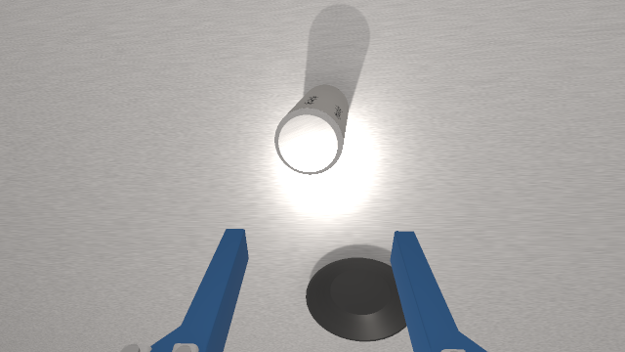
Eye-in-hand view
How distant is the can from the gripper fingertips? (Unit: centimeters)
11.0 cm

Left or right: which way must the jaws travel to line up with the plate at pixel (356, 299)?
right

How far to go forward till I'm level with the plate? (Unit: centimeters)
20.1 cm

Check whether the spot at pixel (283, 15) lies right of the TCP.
no

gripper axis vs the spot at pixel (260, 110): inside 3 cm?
no

